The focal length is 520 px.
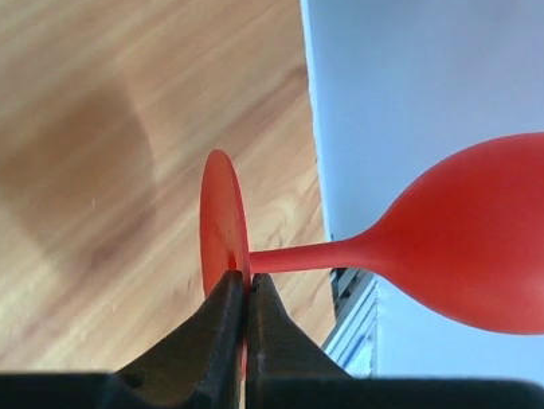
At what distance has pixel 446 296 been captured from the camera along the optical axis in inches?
5.77

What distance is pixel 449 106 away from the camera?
317 millimetres

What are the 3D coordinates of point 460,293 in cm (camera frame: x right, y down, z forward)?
(5.2, 2.5, 14.4)

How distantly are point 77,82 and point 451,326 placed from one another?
420 mm

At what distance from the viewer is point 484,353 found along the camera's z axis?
47.5 cm

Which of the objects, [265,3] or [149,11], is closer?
[149,11]

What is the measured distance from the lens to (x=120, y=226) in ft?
0.659

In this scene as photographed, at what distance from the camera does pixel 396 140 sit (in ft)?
1.174

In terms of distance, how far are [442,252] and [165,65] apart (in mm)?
118

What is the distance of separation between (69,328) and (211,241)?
0.220ft

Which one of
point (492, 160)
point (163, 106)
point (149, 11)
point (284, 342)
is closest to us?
point (284, 342)

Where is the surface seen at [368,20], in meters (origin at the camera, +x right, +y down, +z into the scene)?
(0.056, -0.107, 0.307)

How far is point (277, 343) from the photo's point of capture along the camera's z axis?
0.091 m

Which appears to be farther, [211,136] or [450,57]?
[450,57]

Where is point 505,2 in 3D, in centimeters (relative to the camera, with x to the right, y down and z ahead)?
(11.5, -9.9, 25.7)

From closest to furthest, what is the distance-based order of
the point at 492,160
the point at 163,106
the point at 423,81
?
1. the point at 492,160
2. the point at 163,106
3. the point at 423,81

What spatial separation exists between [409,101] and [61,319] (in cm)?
24.1

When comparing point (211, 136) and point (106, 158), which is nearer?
point (106, 158)

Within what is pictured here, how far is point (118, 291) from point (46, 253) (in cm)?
4.3

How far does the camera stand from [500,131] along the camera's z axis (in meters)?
0.308

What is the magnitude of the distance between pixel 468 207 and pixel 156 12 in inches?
4.76

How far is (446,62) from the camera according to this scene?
11.70 inches

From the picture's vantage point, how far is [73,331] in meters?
0.198
